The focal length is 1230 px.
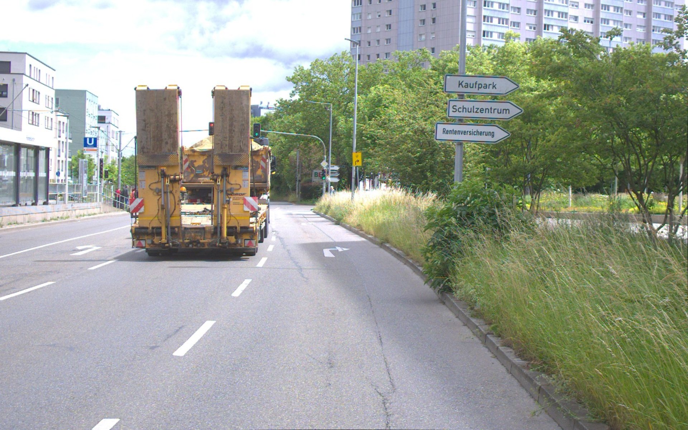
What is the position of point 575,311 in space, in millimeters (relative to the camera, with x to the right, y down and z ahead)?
(1757, 752, 9225)

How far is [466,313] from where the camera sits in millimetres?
14657

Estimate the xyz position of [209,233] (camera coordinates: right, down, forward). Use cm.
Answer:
(-263, 45, 2442)

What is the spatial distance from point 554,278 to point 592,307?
5.81 ft

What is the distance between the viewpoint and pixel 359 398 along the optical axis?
9.21 metres

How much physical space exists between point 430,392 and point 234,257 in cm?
1647

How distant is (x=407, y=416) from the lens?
8.59 m

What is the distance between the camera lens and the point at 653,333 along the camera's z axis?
21.6 ft

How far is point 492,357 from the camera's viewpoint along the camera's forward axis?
1119 centimetres

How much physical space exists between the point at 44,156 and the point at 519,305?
39640mm

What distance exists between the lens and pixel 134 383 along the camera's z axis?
31.7ft

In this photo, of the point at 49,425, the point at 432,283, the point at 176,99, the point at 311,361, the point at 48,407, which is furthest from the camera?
the point at 176,99

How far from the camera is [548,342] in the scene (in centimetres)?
949

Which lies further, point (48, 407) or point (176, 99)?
point (176, 99)

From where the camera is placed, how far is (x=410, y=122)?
5523 centimetres

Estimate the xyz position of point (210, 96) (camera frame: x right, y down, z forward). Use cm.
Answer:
(-254, -219, 2384)

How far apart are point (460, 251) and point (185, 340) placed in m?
4.93

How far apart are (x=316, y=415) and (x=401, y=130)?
1974 inches

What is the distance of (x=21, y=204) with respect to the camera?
43.5 m

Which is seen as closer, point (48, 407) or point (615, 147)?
point (48, 407)

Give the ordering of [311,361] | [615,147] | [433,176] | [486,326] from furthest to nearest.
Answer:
[433,176]
[615,147]
[486,326]
[311,361]

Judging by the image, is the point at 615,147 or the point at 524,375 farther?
the point at 615,147

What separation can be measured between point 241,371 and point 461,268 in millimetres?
6129
